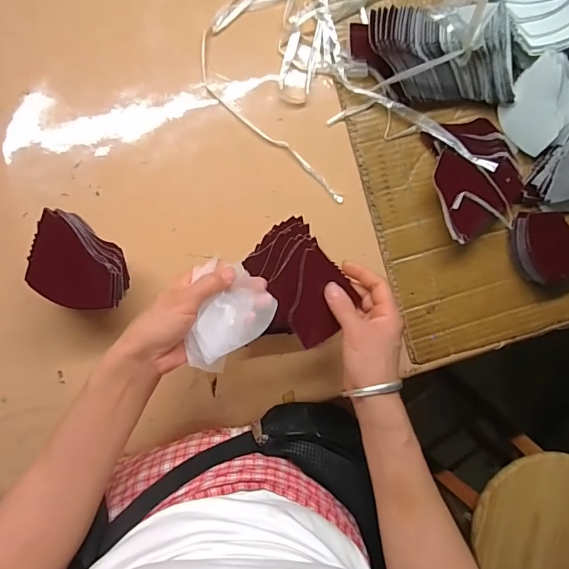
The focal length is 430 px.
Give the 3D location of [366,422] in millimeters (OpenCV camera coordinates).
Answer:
(77, 130, 401)

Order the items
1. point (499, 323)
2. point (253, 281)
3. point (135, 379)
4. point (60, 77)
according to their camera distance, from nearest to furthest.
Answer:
point (135, 379) < point (253, 281) < point (60, 77) < point (499, 323)

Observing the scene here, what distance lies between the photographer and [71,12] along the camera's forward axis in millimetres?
494

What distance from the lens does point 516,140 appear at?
1.753 ft

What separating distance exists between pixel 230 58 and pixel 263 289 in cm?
29.7

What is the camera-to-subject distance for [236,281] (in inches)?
15.79

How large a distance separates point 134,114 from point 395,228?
1.115ft

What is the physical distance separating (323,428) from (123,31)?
1.689ft

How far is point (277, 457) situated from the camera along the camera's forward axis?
43.7 cm

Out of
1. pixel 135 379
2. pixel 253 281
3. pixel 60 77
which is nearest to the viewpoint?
pixel 135 379

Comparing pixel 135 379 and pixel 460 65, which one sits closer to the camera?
pixel 135 379

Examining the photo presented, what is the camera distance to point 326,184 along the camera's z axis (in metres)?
0.521

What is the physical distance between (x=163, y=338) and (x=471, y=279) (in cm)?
38.3

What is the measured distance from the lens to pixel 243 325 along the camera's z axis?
0.378 meters

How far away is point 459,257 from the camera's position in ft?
1.765

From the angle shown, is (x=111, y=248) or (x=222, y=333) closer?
(x=222, y=333)

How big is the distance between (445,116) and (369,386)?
1.178 ft

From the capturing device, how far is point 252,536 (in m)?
0.333

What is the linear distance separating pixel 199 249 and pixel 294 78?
0.236m

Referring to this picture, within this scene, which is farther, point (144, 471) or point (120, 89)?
point (120, 89)

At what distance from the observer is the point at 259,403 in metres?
0.514

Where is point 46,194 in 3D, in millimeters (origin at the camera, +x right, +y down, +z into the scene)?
(-277, -105, 497)

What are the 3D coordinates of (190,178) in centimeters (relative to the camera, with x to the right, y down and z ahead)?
(-11.2, -12.6, 50.7)
